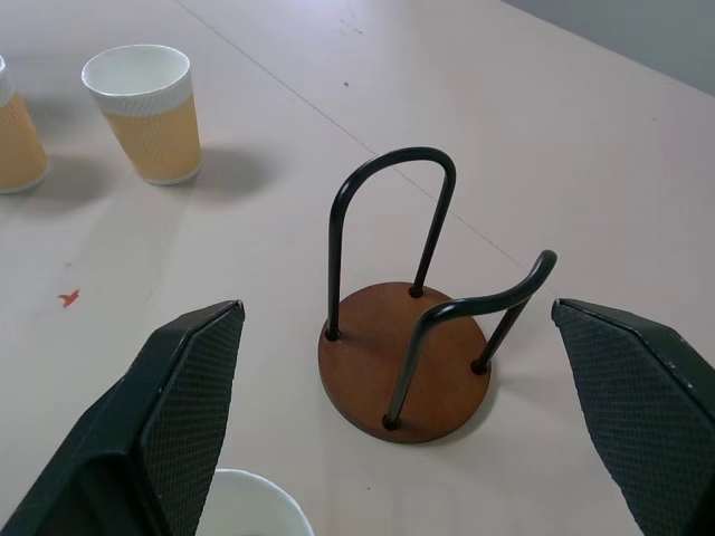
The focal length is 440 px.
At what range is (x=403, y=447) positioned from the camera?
0.238 metres

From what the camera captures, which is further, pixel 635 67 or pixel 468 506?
pixel 635 67

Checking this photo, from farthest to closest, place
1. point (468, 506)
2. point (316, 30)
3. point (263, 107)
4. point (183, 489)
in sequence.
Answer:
1. point (316, 30)
2. point (263, 107)
3. point (468, 506)
4. point (183, 489)

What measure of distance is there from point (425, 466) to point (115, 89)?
328 mm

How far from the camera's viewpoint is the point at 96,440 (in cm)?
5.8

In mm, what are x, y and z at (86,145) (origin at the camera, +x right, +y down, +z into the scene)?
(-229, -108, 376)

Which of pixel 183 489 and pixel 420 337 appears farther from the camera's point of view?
pixel 420 337

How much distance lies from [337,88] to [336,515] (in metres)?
0.400

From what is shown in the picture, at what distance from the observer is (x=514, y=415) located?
0.250m

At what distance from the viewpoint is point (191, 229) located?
327 millimetres

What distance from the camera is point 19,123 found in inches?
12.41

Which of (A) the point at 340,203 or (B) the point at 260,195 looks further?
(B) the point at 260,195

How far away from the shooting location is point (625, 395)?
0.253ft

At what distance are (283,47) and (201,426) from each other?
528mm

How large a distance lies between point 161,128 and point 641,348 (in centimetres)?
32.2

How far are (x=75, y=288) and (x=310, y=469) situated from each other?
0.631 feet

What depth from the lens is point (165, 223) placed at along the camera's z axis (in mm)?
329

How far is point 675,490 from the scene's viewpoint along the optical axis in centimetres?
6.6

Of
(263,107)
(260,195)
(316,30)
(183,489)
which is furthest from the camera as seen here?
(316,30)

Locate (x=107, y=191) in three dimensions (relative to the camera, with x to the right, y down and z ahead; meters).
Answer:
(-0.193, -0.063, 0.345)

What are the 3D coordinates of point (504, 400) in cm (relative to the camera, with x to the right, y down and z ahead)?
(8.7, 7.4, 25.6)

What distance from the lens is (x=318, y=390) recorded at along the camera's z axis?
25.7cm

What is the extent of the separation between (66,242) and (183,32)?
335 mm
